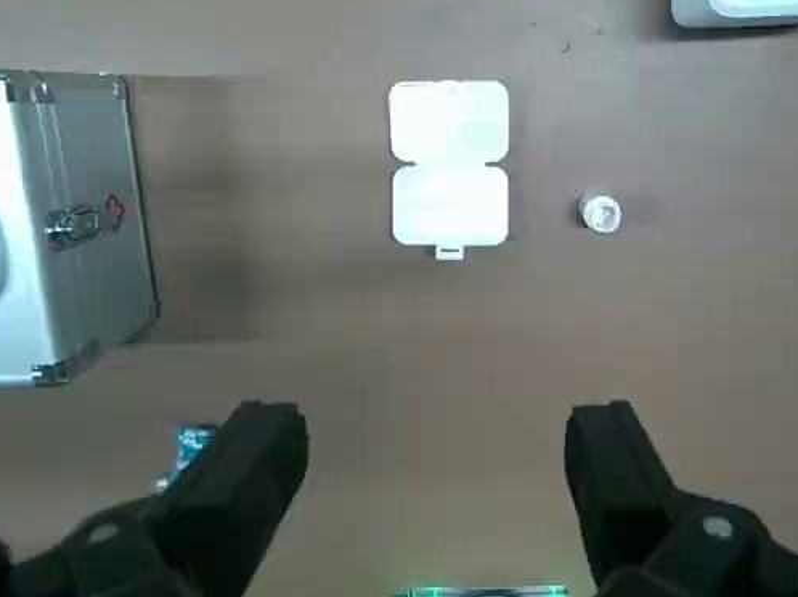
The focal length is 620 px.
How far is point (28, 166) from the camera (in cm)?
46.2
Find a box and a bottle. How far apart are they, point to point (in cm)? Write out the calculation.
Box: at (451, 166), depth ≈ 59.1 cm
Bottle: at (601, 212), depth ≈ 56.9 cm
Offset in the image plane ≈ 14.4 cm
Depth offset = 59.1 - 56.9 = 2.2 cm
Straight-line distance = √(offset in the image plane² + depth offset²) = √(14.4² + 2.2²) = 14.6 cm
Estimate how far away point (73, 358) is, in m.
0.501
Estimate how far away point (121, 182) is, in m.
0.577
